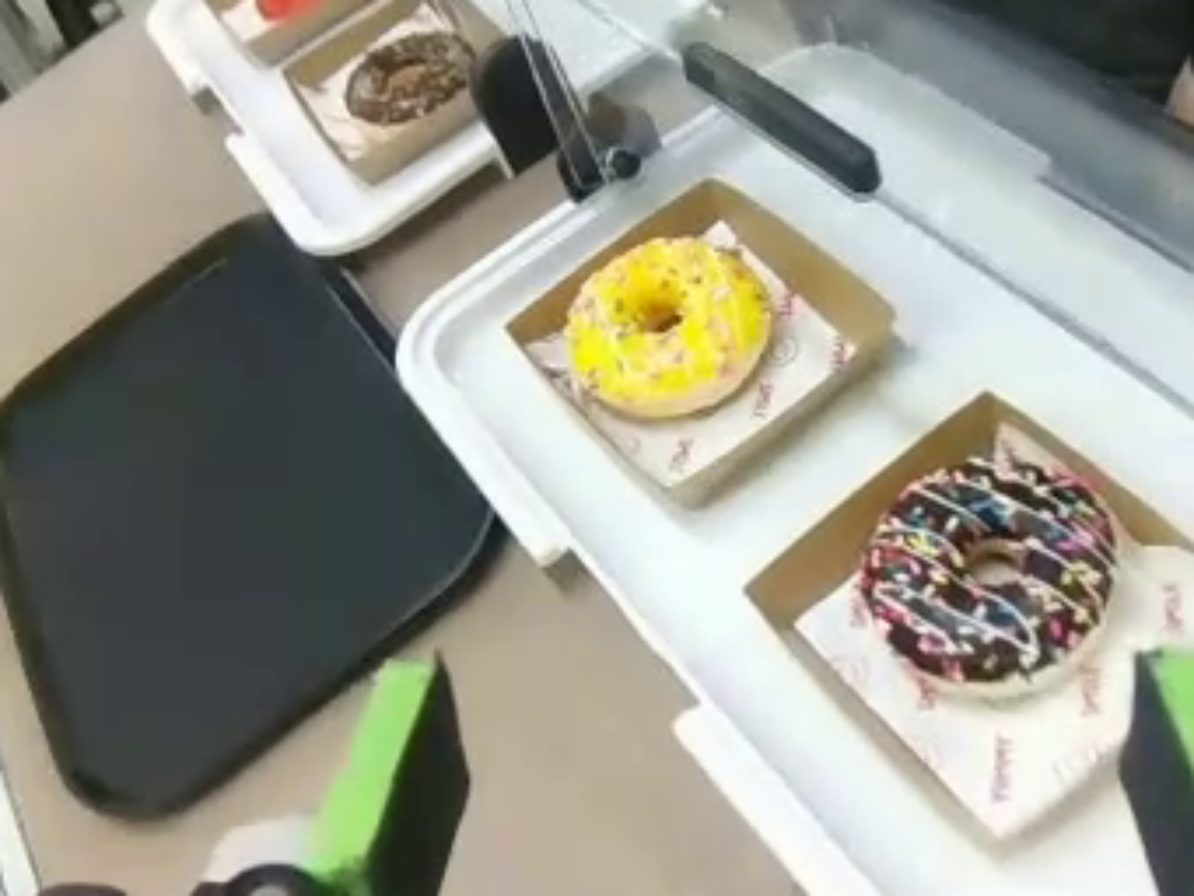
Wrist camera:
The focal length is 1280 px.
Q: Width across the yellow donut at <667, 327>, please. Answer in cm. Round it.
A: 9 centimetres
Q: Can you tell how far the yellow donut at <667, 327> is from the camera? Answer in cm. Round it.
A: 58 centimetres
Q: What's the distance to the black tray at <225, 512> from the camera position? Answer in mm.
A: 651 millimetres
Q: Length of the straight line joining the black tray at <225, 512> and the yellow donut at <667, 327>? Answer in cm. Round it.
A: 27 centimetres
